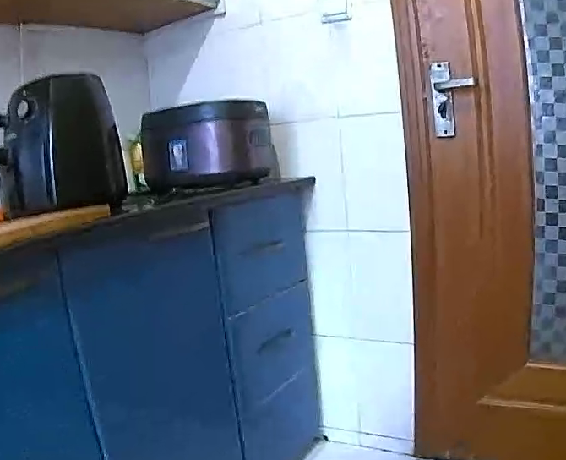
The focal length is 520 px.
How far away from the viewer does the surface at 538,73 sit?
The surface at 538,73 has a depth from the camera of 1.036 m.
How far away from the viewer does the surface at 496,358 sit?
The surface at 496,358 has a depth from the camera of 1.172 m.
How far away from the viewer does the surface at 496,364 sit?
The surface at 496,364 has a depth from the camera of 1.174 m.
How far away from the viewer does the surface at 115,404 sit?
The surface at 115,404 has a depth from the camera of 0.797 m.
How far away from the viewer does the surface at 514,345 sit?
The surface at 514,345 has a depth from the camera of 1.148 m.
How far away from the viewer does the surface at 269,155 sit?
The surface at 269,155 has a depth from the camera of 1.264 m.
